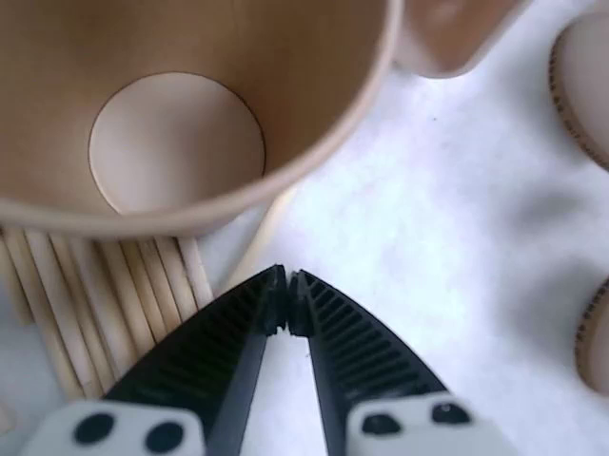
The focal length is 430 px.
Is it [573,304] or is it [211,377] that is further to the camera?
[573,304]

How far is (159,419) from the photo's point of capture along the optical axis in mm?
73

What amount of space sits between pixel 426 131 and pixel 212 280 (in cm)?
8.6

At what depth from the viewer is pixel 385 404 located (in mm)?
80

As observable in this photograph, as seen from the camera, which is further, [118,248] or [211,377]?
[118,248]

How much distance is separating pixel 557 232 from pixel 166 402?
0.421 feet

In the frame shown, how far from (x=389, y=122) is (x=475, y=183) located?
0.115 ft

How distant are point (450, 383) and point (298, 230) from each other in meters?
0.070

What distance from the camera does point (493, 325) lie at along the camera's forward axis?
0.140 metres

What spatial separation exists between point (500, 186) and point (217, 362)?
106 mm

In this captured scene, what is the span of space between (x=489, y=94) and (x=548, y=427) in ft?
0.365

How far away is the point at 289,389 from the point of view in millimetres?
135

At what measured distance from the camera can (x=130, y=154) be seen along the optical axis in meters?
0.137

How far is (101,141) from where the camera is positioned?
136 mm

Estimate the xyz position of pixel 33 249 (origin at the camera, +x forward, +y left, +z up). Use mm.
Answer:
(133, 86, -6)

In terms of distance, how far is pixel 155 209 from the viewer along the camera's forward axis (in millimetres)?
136

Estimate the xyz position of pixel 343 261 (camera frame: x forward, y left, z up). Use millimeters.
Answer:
(139, -10, -11)

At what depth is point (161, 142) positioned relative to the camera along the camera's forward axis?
0.138 metres

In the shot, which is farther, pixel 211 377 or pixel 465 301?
pixel 465 301

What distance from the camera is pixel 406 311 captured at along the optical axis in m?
0.139

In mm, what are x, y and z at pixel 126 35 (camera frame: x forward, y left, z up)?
(114, 50, 51)
